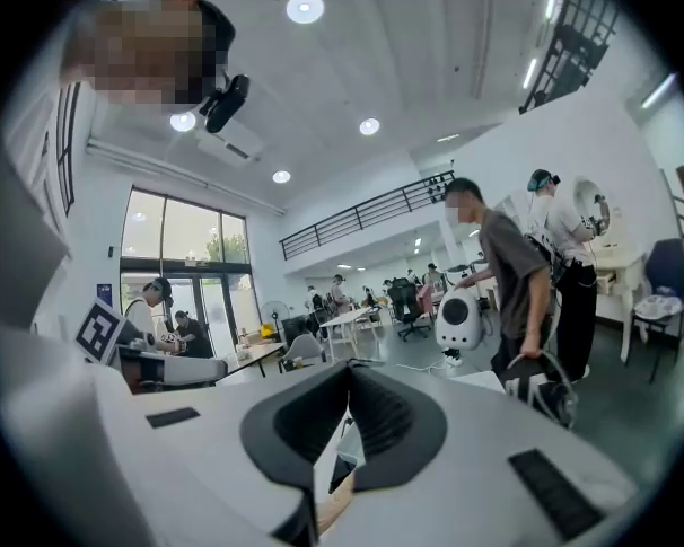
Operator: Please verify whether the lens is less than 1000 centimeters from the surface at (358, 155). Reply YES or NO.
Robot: YES
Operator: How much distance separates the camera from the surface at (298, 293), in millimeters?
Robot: I'd estimate 5913 millimeters.
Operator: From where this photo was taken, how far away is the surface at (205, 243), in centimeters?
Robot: 374.1 centimeters from the camera.
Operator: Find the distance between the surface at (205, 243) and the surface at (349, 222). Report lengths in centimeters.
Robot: It's about 397.9 centimeters.
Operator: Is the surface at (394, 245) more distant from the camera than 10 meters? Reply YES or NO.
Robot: NO
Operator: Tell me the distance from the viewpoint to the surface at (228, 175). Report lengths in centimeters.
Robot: Around 376.7 centimeters.
